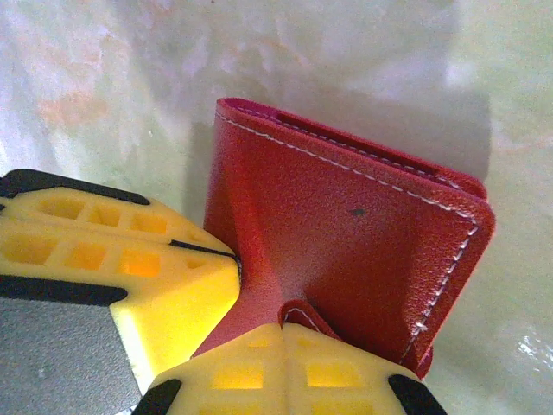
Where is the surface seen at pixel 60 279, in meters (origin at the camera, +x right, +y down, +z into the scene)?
(-0.047, 0.015, 0.071)

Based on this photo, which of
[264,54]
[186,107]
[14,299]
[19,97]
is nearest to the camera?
[14,299]

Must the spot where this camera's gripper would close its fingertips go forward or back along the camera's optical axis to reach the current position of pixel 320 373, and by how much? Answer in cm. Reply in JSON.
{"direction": "back", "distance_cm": 2.1}

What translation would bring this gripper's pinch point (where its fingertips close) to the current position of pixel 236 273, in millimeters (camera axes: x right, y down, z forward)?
(-14, -17, 7)

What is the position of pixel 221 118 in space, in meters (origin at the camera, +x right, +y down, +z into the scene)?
(-0.016, -0.024, 0.091)

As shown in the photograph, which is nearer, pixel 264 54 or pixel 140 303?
pixel 140 303

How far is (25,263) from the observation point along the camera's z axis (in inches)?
2.97

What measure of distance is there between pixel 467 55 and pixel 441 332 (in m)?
0.068

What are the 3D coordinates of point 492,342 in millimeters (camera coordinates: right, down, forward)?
(53, 33, 82)

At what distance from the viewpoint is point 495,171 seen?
0.072 metres

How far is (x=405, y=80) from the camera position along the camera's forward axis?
78 millimetres

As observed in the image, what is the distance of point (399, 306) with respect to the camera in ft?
0.238

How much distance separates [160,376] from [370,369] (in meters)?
0.041

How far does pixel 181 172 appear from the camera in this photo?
13.3 centimetres

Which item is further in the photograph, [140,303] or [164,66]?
[164,66]

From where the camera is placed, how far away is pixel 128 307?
7.2 centimetres

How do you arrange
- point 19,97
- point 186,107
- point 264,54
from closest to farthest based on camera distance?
point 264,54 < point 186,107 < point 19,97

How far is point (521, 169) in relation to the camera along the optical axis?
2.74 inches

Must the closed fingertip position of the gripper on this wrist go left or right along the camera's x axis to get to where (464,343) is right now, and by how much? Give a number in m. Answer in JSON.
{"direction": "right", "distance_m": 0.046}

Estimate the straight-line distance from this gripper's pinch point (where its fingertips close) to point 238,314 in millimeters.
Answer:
21

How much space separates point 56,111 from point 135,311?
6.21 inches

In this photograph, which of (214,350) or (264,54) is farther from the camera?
(264,54)

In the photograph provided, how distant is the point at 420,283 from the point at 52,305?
0.243ft

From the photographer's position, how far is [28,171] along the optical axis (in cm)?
10.0

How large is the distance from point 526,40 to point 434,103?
0.062ft

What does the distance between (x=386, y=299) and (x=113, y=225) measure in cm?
7.9

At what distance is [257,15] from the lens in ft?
0.312
